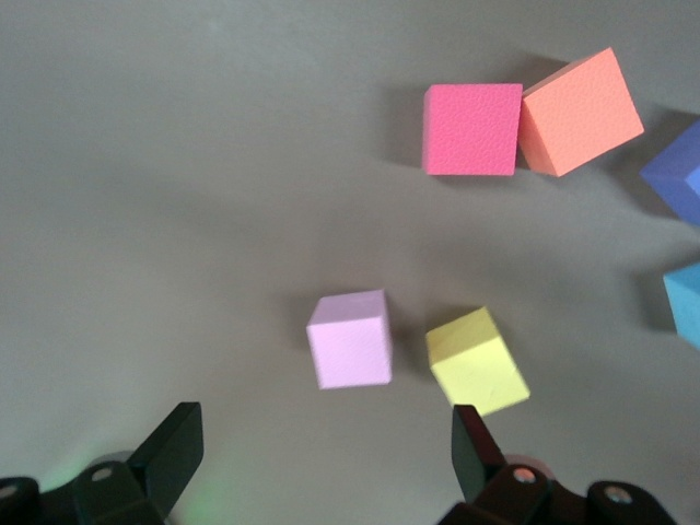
> Is the block at (x=580, y=114) less or more of a hazard to an arm working on the left side of the view than to one on the right?
Less
> Going by the picture, should the block at (x=580, y=114) be shifted left or right to make it less off-centre?
Left
